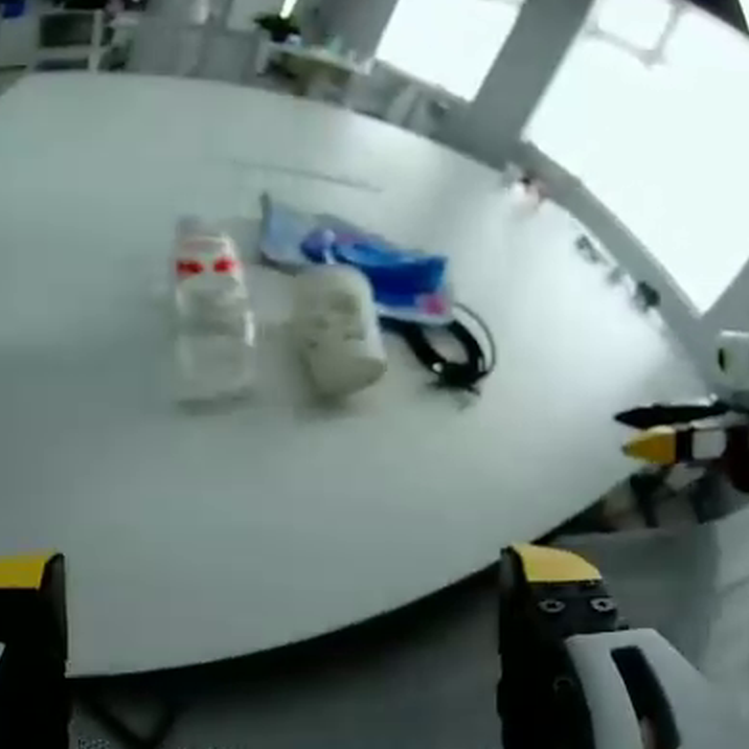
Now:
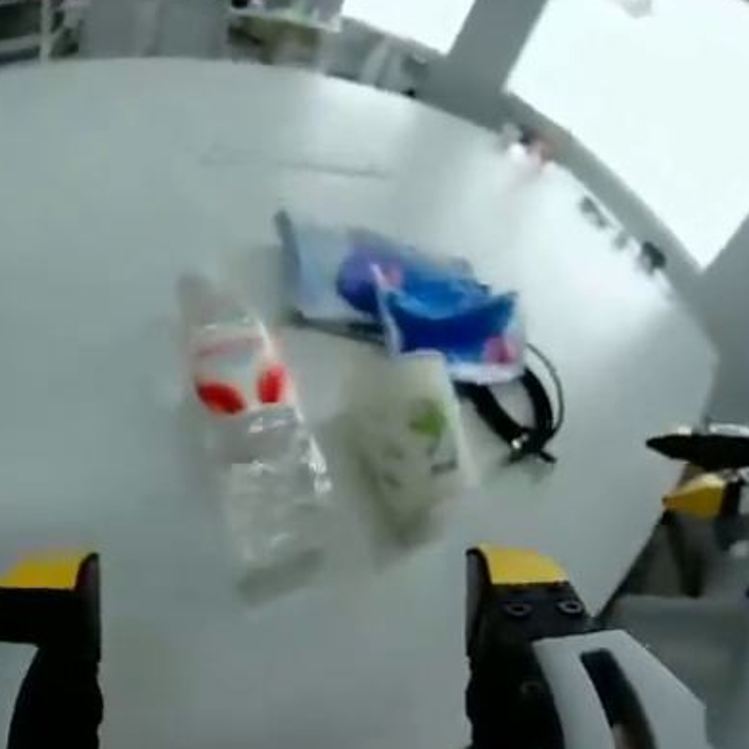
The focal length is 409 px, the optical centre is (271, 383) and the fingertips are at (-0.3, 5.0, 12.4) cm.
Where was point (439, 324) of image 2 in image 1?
[376, 272]
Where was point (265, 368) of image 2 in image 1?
[223, 257]
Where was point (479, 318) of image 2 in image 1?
[413, 274]
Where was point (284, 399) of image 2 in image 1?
[232, 273]
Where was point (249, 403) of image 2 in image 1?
[206, 270]
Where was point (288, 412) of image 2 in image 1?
[234, 282]
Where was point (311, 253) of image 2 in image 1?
[281, 221]
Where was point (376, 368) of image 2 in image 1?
[311, 276]
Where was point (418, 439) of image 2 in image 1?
[336, 316]
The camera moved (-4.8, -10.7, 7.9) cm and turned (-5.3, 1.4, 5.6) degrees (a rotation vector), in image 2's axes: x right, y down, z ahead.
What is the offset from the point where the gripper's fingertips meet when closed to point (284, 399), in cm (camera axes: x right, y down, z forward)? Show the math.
Match in image 1: (232, 273)
Lens distortion: small
With the camera's turn undone = (232, 273) rotated by (5.3, -1.4, -5.6) degrees = (208, 236)
Parallax in y = 236 - 399 = -163 px
Pixels from centre = 236 - 383 = -147 px
Depth = (focal length * move down - pixels from centre * move ahead) / parallax = (409 * (-10.7) - (-147) * 7.9) / (-163) = (-4376.3 - (-1161.3)) / (-163) = -3215 / (-163) = 19.7 cm
Right of the camera = (x - centre x) * depth / focal length = (284 - 271) * 19.7 / 409 = 0.6 cm
Down from the camera = (y - centre y) * depth / focal length = (399 - 383) * 19.7 / 409 = 0.8 cm
Offset = (right, down, depth) - fingertips = (0.6, 0.8, 19.7) - (-0.3, 5.0, 12.4) = (0.9, -4.2, 7.3) cm
Between the fingers? no
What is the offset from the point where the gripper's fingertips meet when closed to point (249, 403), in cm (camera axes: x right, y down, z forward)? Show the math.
Match in image 1: (206, 270)
Lens distortion: small
With the camera's turn undone = (206, 270) rotated by (5.3, -1.4, -5.6) degrees = (181, 235)
Parallax in y = 235 - 403 = -168 px
Pixels from centre = 235 - 383 = -148 px
Depth = (focal length * move down - pixels from centre * move ahead) / parallax = (409 * (-10.7) - (-148) * 7.9) / (-168) = (-4376.3 - (-1169.2)) / (-168) = -3207.1 / (-168) = 19.1 cm
Right of the camera = (x - centre x) * depth / focal length = (249 - 271) * 19.1 / 409 = -1.0 cm
Down from the camera = (y - centre y) * depth / focal length = (403 - 383) * 19.1 / 409 = 0.9 cm
Offset = (right, down, depth) - fingertips = (-1.0, 0.9, 19.1) - (-0.3, 5.0, 12.4) = (-0.7, -4.1, 6.7) cm
Between the fingers? no
